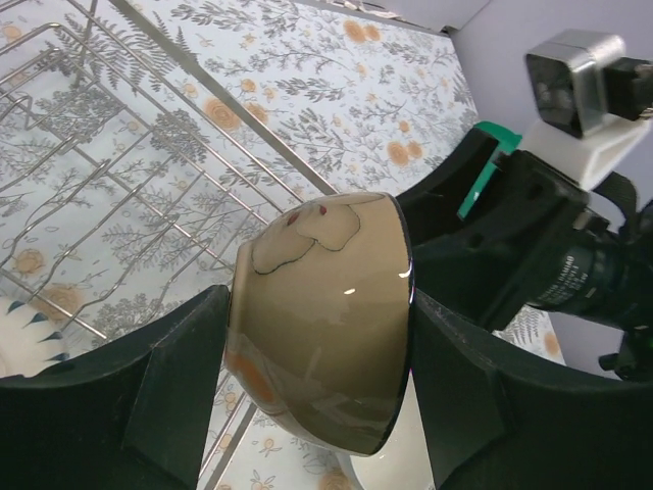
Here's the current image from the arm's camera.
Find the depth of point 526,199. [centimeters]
18.1
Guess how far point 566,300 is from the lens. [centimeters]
22.0
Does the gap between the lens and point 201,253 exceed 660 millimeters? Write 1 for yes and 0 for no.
0
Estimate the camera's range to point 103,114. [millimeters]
373
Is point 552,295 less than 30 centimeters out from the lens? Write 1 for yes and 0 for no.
1
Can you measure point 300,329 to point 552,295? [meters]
0.157
